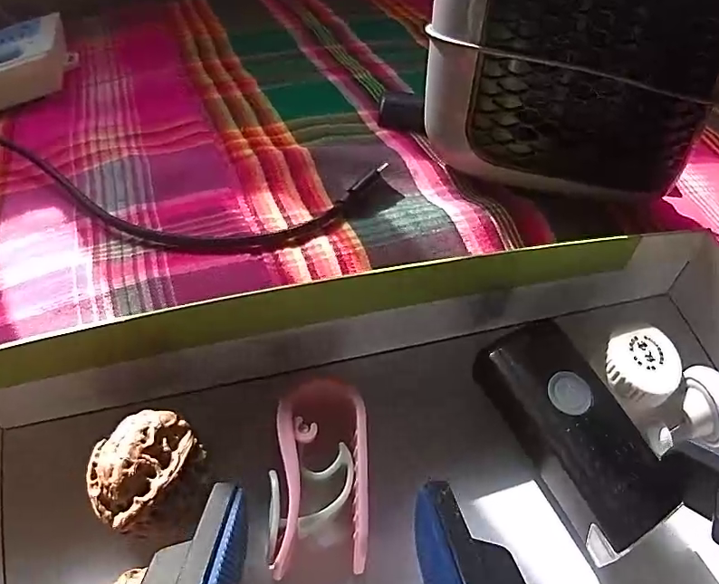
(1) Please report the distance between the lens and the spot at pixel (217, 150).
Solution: 226 mm
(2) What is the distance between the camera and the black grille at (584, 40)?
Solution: 168 mm
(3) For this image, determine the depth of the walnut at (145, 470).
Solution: 106 mm
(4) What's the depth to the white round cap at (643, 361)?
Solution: 148 mm
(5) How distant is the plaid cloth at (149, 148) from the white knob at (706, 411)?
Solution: 232 mm
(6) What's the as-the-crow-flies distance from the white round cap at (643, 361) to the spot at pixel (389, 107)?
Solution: 160 mm
